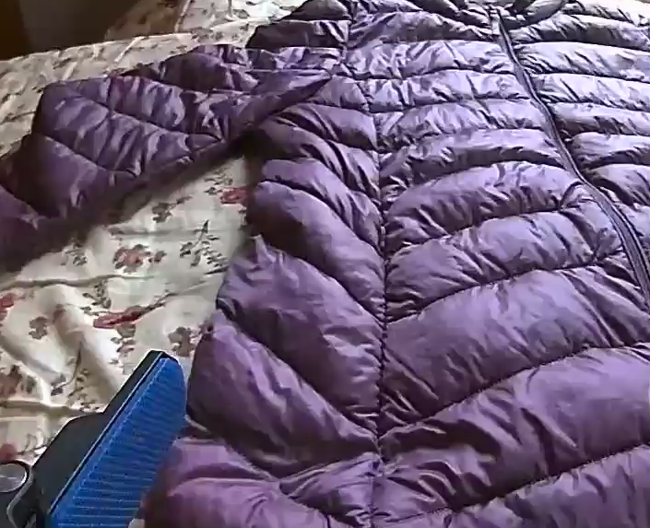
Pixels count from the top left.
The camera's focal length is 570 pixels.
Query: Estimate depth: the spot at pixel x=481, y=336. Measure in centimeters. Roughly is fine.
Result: Around 23 centimeters.
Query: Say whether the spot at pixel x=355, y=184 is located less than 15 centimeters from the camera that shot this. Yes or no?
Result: no
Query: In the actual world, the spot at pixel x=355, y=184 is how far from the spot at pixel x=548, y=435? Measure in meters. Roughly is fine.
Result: approx 0.19 meters
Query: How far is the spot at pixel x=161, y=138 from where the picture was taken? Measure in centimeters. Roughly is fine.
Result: 38 centimeters, roughly.
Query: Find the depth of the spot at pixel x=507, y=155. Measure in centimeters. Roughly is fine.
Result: 33 centimeters or so.
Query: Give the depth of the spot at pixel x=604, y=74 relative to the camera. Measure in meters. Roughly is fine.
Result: Looks like 0.43 meters.
